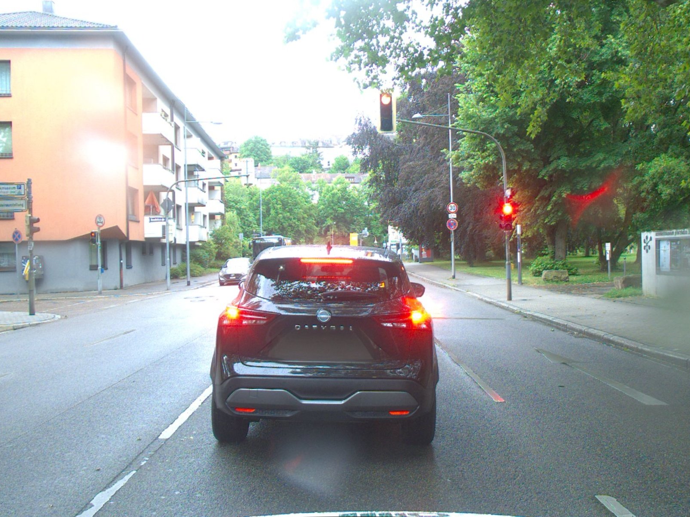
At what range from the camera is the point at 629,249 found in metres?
36.1

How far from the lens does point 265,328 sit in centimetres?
516

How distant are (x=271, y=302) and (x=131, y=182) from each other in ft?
108

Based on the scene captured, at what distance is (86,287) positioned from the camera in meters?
34.0

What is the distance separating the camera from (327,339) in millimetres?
5142

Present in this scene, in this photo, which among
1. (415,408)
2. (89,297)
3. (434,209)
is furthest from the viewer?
(434,209)

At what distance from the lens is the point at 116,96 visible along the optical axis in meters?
33.6

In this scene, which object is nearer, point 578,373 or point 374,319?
point 374,319

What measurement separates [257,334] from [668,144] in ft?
96.8

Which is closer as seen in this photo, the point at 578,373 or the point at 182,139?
the point at 578,373

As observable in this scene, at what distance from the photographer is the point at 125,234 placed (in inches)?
1370

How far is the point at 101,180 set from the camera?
33523 millimetres

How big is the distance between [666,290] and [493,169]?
14.0 m

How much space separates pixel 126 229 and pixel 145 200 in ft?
14.9

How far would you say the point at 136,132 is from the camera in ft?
123

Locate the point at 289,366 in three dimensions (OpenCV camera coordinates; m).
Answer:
(-0.41, 0.76, 5.16)

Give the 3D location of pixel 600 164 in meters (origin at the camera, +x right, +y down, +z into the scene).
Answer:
(11.55, -4.06, 31.27)

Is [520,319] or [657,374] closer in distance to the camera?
[657,374]

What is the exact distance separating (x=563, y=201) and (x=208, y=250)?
108 ft

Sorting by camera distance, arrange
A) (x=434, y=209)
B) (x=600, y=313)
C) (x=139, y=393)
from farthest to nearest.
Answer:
1. (x=434, y=209)
2. (x=600, y=313)
3. (x=139, y=393)

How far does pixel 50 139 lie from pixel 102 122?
8.38ft

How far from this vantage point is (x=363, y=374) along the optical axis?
5.08m

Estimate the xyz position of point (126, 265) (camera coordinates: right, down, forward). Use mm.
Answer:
(-11349, 330, 36355)
